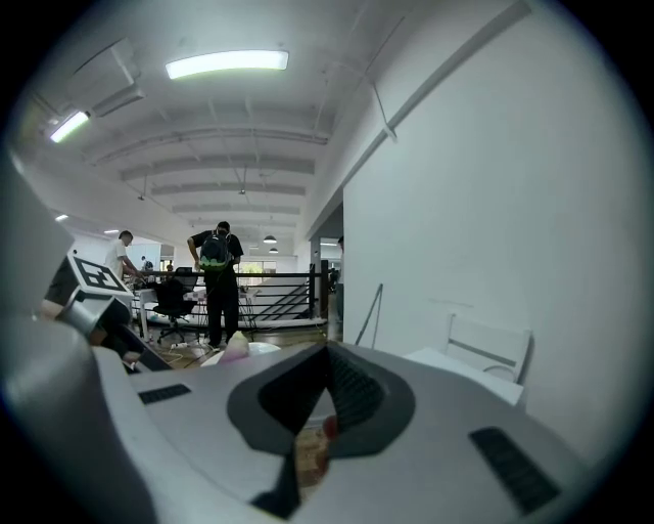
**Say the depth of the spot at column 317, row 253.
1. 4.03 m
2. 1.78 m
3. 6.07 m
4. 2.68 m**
1

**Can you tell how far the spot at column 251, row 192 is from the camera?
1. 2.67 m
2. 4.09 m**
2

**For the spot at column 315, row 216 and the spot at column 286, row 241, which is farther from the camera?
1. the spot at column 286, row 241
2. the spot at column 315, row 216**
1

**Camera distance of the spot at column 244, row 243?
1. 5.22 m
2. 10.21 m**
1

